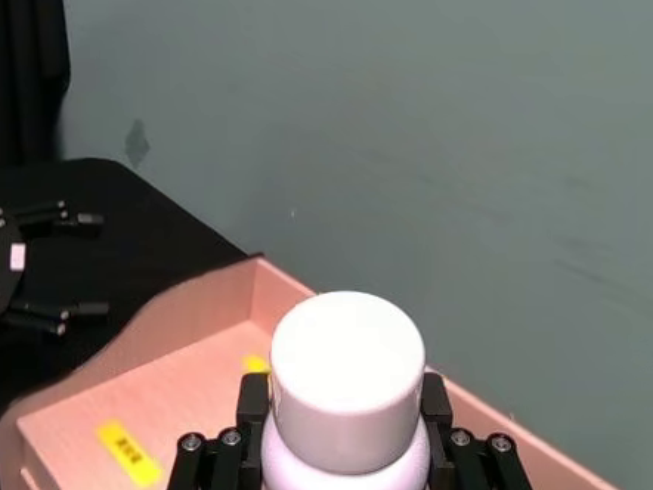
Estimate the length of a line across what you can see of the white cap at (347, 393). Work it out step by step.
Actual size ≈ 3.9 cm
Edge pixels: (347, 292), (347, 473)
Size in the image = 473 − 292 = 181 px
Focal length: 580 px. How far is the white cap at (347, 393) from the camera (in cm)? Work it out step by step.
Depth = focal length × actual size ÷ size in the image = 580 × 3.9 ÷ 181 = 12.5 cm
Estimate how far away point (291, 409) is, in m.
0.118
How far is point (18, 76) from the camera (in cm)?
92.2
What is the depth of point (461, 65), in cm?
45.9
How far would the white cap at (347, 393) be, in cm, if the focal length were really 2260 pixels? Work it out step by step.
Depth = focal length × actual size ÷ size in the image = 2260 × 3.9 ÷ 181 = 48.7 cm
